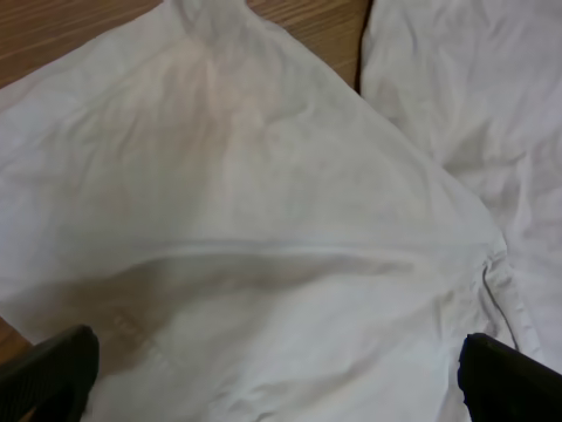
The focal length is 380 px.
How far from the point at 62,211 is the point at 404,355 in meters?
0.288

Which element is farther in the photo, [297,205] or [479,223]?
[479,223]

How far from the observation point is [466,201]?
32.9 cm

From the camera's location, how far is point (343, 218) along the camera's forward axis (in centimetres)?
30.3

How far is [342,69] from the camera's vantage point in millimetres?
299

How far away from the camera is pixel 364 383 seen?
31.3 centimetres

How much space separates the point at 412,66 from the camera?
12.30 inches

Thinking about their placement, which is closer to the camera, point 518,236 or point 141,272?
point 141,272

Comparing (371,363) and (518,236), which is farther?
(518,236)

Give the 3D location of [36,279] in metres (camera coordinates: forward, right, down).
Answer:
(0.254, -0.165, 0.046)

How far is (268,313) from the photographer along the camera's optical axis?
29.2 centimetres

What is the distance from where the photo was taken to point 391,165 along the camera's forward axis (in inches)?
12.25

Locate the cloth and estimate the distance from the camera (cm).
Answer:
[258,211], 28.7 cm

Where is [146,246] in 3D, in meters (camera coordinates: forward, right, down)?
(0.270, -0.095, 0.025)

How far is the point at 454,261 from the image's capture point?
0.328 metres

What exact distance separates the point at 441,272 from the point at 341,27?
0.219m

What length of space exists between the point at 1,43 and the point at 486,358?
31.2 centimetres

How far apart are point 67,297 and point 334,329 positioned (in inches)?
7.80
